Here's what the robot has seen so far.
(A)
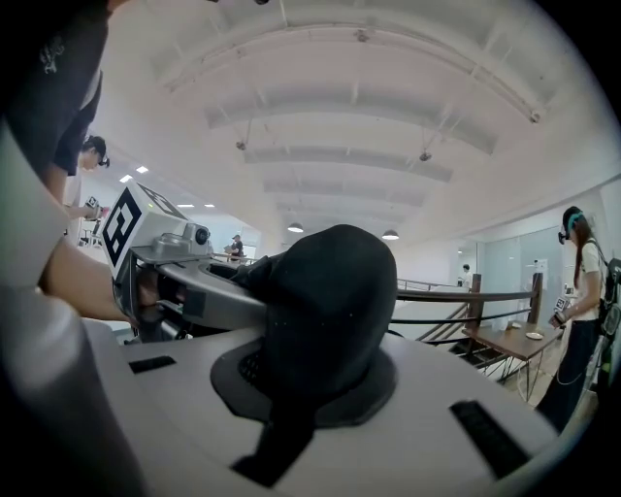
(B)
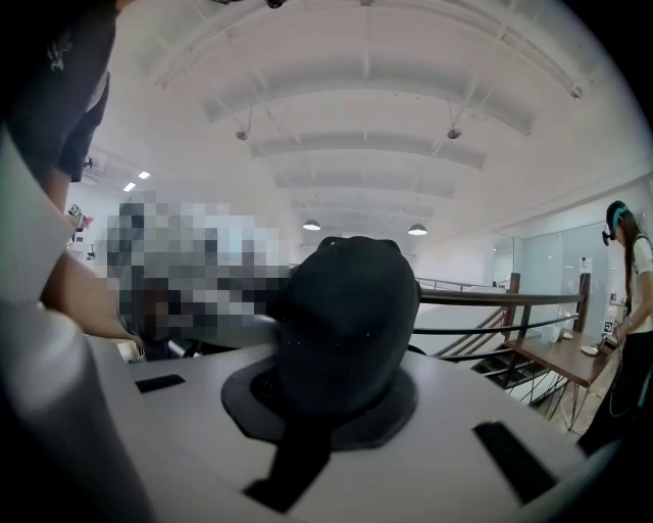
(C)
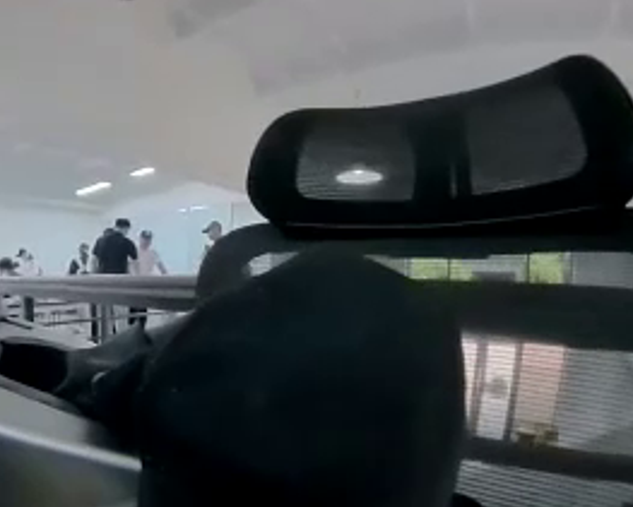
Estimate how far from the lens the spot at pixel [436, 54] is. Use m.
approx. 3.91 metres
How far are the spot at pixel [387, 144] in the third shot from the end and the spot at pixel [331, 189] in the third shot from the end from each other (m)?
approx. 2.25 metres
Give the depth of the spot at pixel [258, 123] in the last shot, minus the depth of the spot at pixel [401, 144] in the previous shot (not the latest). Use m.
2.81 metres
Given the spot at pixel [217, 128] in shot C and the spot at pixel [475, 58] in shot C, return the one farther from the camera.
the spot at pixel [217, 128] in shot C
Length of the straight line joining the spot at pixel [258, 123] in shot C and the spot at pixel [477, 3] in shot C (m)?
approx. 3.28 metres
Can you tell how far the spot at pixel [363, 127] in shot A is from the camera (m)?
approx. 2.11 metres
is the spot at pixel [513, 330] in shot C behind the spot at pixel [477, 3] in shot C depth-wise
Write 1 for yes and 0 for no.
0
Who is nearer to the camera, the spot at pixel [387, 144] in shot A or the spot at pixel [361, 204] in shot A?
the spot at pixel [387, 144] in shot A
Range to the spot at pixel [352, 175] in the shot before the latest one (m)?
approx. 3.78 metres
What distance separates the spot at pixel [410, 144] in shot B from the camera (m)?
approx. 2.46 metres
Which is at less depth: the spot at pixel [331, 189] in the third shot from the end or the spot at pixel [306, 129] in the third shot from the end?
the spot at pixel [306, 129] in the third shot from the end
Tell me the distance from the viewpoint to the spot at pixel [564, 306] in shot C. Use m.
approx. 0.28 metres
